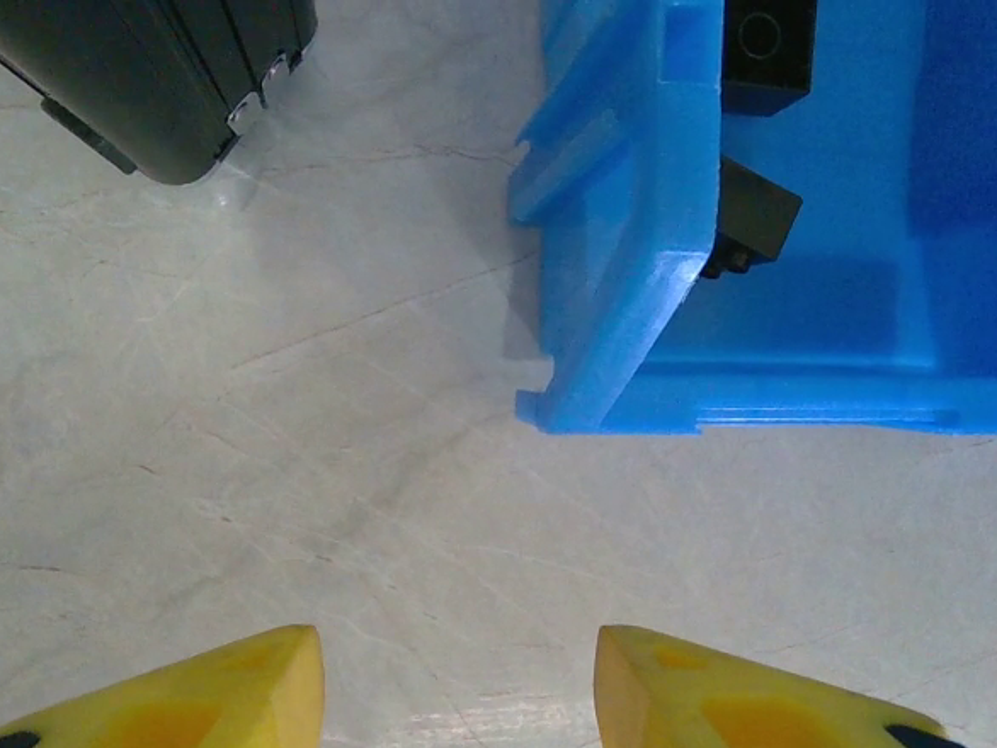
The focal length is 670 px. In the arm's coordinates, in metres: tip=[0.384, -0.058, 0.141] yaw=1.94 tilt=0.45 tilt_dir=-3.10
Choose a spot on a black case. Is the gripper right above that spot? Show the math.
Black case: pixel (140, 68)
Where the gripper would land: (396, 509)
Gap right in the picture ≈ -0.051 m
Gap up in the picture ≈ 0.097 m
Picture right, in the arm's axes = (cos(yaw), sin(yaw)) = (cos(1.94), sin(1.94)) = (-0.361, 0.933)
Picture up, in the arm's axes = (-sin(yaw), cos(yaw)) = (-0.933, -0.361)
Move = gap right × picture right + gap up × picture up = -0.051 × (-0.361, 0.933) + 0.097 × (-0.933, -0.361) = (-0.072, -0.083) m
New position = tip + move = (0.384, -0.058) + (-0.072, -0.083) = (0.312, -0.141) m
Length of the move = √((-0.072)² + (-0.083)²) = 0.110 m
Lined up (within 0.02 m)? 0.110 ≥ 0.02, so no
